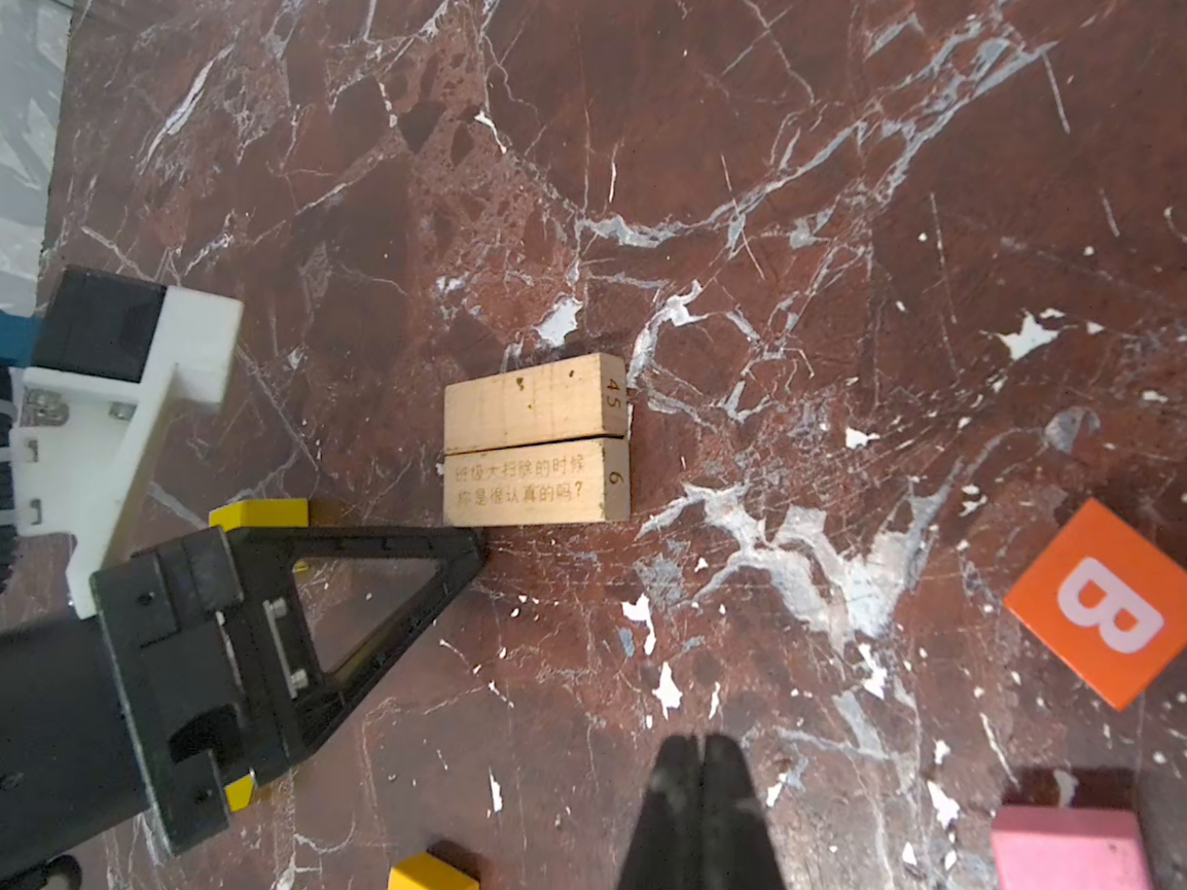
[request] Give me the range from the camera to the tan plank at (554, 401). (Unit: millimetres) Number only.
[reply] 237
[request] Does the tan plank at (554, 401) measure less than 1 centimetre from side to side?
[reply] no
